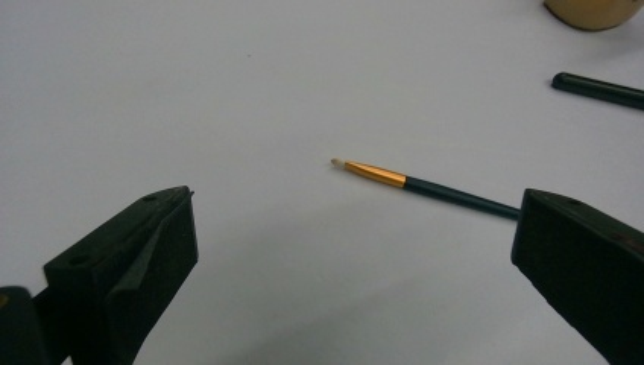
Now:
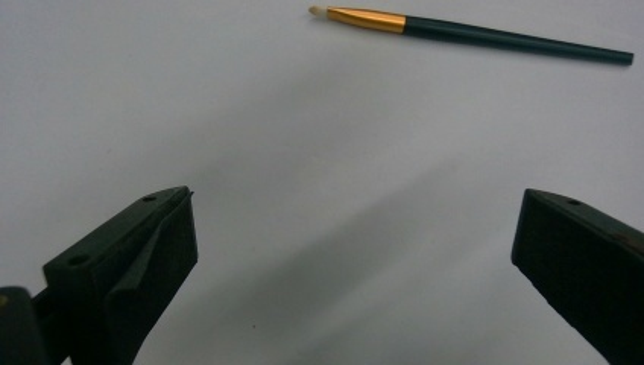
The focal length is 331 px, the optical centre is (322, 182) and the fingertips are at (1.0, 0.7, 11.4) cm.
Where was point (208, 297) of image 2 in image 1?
out of view
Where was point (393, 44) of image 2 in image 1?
[395, 195]
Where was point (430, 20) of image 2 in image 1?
[425, 182]
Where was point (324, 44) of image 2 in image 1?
[338, 187]
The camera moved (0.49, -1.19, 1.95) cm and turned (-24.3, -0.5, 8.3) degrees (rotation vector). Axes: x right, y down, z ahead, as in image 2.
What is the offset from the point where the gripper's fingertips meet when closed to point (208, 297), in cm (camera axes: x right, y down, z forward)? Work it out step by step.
Same point in image 1: out of view, so can't triangulate
Depth: about 13.2 cm
Right of the camera = (x - centre x) * depth / focal length = (208 - 322) * 13.2 / 331 = -4.5 cm
Down from the camera = (y - centre y) * depth / focal length = (297 - 182) * 13.2 / 331 = 4.6 cm
From the fingertips = (right, down, depth) - fingertips = (-4.5, 4.6, 13.2) - (1.0, 0.7, 11.4) = (-5.5, 3.9, 1.8) cm
Would the fingertips close on that exact spot? no
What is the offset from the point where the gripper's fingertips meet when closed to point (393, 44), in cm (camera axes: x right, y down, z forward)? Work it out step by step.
Same point in image 1: (395, 195)
Lens distortion: small
With the camera's turn undone = (395, 195) rotated by (24.3, 0.5, -8.3) degrees = (395, 36)
Shift in y = 36 - 44 = -8 px, too small to triangulate
Depth: about 15.2 cm
Right of the camera = (x - centre x) * depth / focal length = (393 - 322) * 15.2 / 331 = 3.3 cm
Down from the camera = (y - centre y) * depth / focal length = (44 - 182) * 15.2 / 331 = -6.3 cm
From the fingertips = (right, down, depth) - fingertips = (3.3, -6.3, 15.2) - (1.0, 0.7, 11.4) = (2.3, -7.0, 3.8) cm
Would the fingertips close on that exact spot? no
